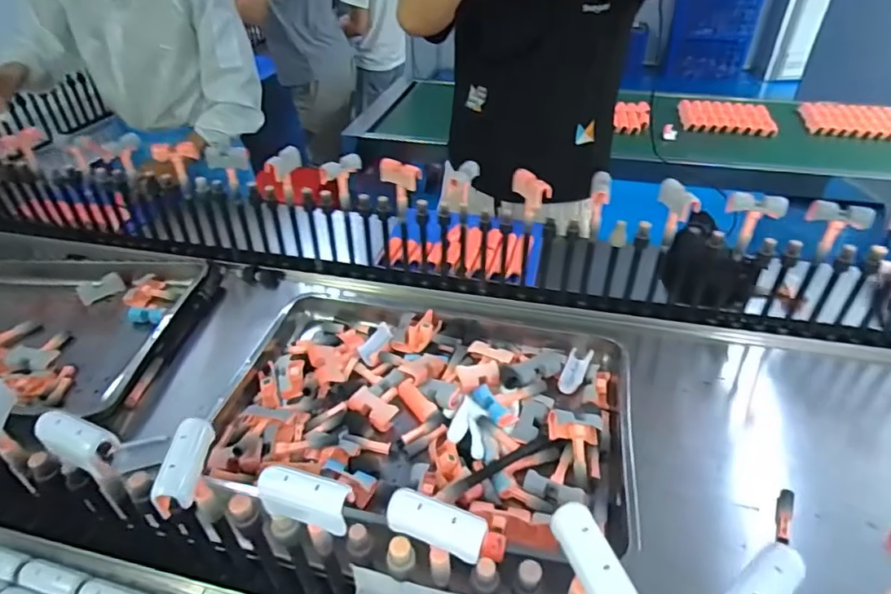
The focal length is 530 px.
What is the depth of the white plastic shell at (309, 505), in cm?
44.2
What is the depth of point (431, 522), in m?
0.397
